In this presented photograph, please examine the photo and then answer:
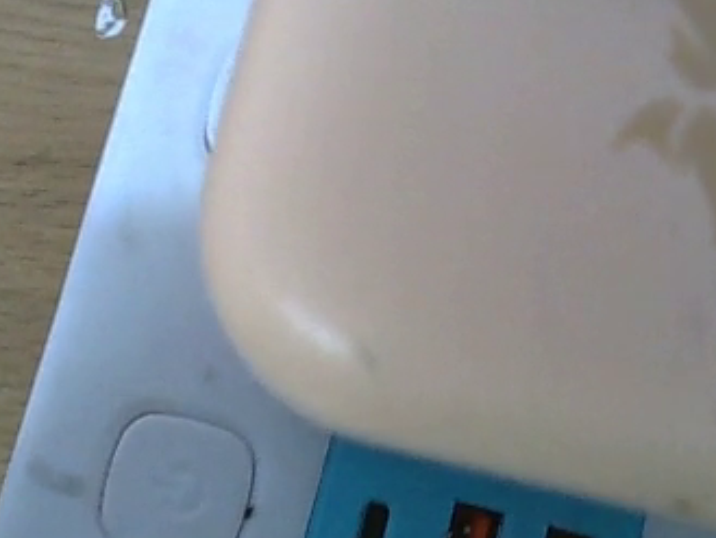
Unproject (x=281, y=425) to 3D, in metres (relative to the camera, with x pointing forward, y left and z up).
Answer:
(0.088, 0.008, -0.016)

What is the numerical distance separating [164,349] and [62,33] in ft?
0.202

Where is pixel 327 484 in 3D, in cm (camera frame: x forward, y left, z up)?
(8.8, 0.3, -2.2)

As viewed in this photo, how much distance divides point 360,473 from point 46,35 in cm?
8.2

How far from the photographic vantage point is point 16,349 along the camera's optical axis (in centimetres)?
11.9

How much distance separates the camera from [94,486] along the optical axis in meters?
0.087

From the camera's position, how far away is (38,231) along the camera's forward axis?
4.77 inches

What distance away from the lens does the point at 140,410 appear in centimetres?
8.8

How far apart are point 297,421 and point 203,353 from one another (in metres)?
0.012

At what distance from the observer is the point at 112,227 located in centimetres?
9.1

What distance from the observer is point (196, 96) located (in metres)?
0.093

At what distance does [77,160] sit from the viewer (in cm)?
12.3

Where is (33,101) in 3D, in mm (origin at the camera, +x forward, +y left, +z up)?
(124, 48, 25)

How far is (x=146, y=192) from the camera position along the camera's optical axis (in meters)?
0.091

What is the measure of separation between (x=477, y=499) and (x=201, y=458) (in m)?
0.029

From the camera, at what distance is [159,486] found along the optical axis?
0.286 ft
